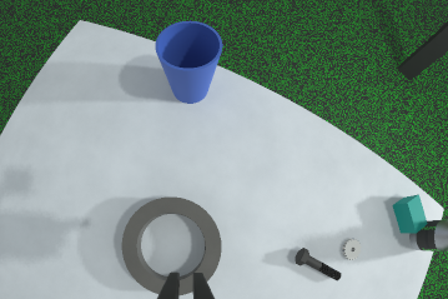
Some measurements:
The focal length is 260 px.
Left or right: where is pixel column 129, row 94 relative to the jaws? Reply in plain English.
Looks like left.

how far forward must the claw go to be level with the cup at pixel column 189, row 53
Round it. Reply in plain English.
Estimated 20 centimetres.

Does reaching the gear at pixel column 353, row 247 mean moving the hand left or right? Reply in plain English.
Right.

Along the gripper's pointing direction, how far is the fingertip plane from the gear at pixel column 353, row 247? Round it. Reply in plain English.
Approximately 16 centimetres.

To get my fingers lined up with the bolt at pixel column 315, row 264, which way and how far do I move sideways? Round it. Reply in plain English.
From here, 15 centimetres right.

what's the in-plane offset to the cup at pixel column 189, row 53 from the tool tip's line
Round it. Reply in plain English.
Correction is 0 centimetres right and 18 centimetres up.

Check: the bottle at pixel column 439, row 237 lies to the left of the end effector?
Nope

